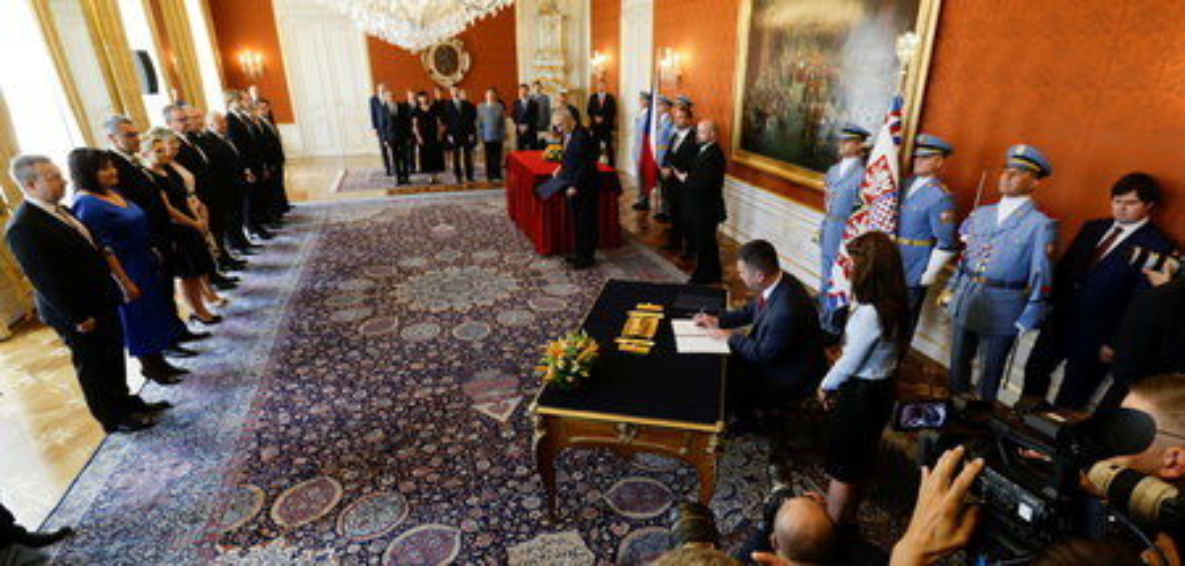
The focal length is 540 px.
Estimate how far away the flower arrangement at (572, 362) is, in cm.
247.3
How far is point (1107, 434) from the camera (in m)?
1.23
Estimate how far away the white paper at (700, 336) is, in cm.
289.5
